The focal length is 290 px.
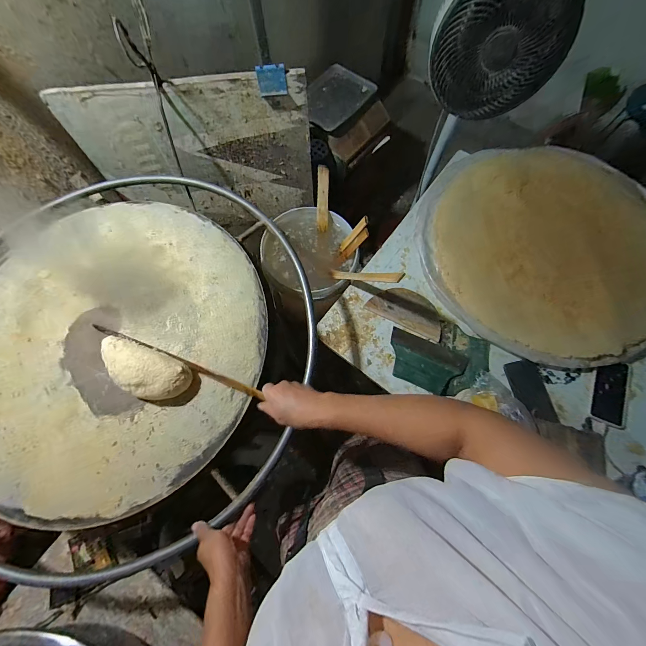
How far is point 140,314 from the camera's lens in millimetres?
574

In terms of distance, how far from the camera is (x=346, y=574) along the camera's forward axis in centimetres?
24.0

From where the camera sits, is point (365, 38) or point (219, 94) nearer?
point (219, 94)

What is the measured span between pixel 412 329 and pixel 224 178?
72.7 cm

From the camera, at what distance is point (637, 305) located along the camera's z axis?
0.784 metres

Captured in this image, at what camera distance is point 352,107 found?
1.146 meters

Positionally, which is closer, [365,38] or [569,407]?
[569,407]

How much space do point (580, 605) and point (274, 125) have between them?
0.965m

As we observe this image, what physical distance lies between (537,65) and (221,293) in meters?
0.923

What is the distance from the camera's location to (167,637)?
0.589 metres

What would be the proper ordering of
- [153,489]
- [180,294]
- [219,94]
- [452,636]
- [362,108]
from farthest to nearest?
[362,108]
[219,94]
[180,294]
[153,489]
[452,636]

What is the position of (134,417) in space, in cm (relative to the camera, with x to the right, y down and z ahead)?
(-33.9, 17.0, 51.4)

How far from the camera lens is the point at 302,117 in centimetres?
76.1

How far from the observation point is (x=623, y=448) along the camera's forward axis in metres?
0.658

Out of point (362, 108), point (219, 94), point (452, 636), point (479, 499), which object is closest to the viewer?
point (452, 636)

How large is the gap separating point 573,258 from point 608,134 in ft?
5.369

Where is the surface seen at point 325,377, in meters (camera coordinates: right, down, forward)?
(0.010, 0.215, 1.118)

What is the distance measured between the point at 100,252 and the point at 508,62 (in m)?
1.051

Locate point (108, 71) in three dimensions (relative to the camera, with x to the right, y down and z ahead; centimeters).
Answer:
(-56.2, -65.9, 74.9)

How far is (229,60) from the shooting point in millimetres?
997

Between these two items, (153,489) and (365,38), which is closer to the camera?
(153,489)

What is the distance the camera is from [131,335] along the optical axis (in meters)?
0.552

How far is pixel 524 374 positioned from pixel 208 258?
805mm
